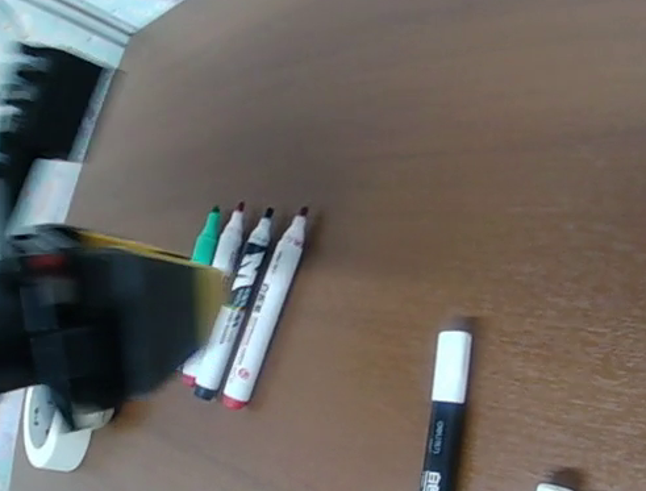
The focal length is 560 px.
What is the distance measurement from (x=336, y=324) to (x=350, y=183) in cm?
8.5

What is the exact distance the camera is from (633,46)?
0.750 ft

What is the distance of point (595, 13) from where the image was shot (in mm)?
249

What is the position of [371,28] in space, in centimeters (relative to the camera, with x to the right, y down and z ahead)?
(3.5, -15.3, 36.7)

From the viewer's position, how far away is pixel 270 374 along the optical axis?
0.330 meters

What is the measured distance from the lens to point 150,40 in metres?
0.670

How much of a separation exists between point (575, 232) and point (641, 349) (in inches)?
2.40

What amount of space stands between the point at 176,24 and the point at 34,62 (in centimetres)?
48.8

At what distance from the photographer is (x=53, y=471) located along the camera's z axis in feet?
1.681

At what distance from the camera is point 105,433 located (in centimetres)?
45.0

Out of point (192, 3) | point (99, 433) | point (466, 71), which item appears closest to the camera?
point (466, 71)

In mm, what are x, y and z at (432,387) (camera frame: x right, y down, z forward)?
(52, 67, 255)

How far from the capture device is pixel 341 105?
1.192ft

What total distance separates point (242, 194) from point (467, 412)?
0.784 ft

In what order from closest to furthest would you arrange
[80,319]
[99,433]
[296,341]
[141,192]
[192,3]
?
[80,319]
[296,341]
[99,433]
[141,192]
[192,3]

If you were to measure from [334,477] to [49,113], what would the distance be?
8.77 inches

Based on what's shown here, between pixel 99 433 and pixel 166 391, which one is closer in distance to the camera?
pixel 166 391

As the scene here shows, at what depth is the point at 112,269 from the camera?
7.87 inches

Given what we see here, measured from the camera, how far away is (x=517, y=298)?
0.786 feet

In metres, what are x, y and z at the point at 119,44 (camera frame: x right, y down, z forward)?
(-0.303, -0.311, 0.759)

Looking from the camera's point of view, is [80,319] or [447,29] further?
[447,29]

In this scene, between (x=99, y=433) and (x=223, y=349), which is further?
(x=99, y=433)

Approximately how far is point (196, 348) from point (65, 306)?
6.1 centimetres
